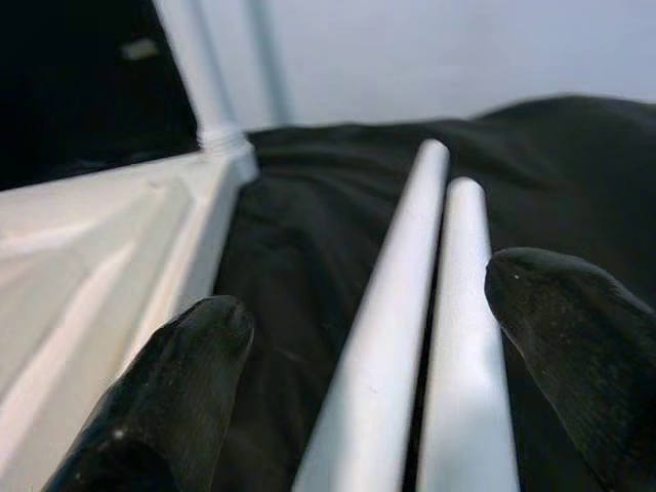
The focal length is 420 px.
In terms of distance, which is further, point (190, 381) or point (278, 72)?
point (278, 72)

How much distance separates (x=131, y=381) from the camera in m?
0.064

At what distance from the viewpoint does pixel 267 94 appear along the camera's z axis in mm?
608

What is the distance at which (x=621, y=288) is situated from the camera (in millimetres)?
71

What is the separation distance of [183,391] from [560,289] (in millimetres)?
69

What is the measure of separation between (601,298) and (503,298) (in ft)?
0.076

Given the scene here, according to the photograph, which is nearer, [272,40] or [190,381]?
[190,381]

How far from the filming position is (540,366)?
0.261ft

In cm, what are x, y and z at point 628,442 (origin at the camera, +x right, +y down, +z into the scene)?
(4.4, 2.9, 6.0)

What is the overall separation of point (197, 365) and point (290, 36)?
1.882ft

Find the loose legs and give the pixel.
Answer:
(410, 309)

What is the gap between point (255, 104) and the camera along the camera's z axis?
2.033 ft

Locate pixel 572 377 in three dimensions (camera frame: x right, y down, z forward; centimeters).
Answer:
(4.2, 2.4, 7.1)

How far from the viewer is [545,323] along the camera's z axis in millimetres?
79

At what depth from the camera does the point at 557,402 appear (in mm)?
75

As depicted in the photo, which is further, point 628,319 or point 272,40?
point 272,40

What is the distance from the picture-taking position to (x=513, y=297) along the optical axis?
3.46 inches
